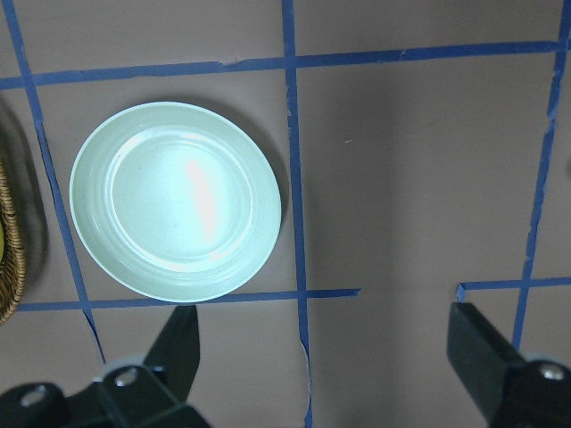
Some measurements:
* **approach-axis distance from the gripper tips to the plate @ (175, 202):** 25 cm.
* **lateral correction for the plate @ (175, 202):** Left.
